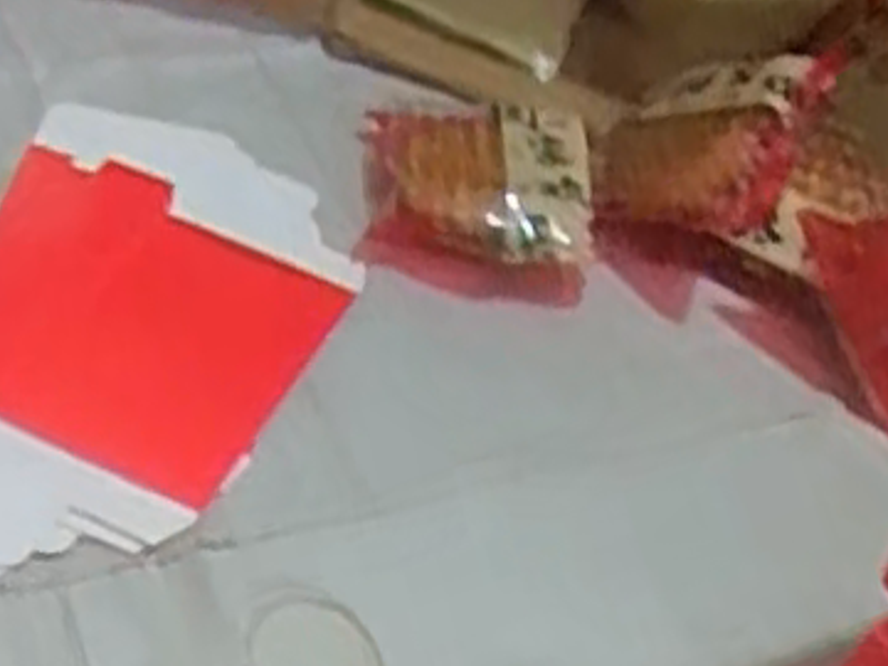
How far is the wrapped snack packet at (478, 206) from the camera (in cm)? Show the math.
Endpoints: (366, 236), (594, 236)
Real size: about 10.8 cm
Apparent size = 594 - 366 = 228 px
Focal length: about 1540 px
Distance = focal length * real size / apparent size = 1540 * 10.8 / 228 = 72.9 cm
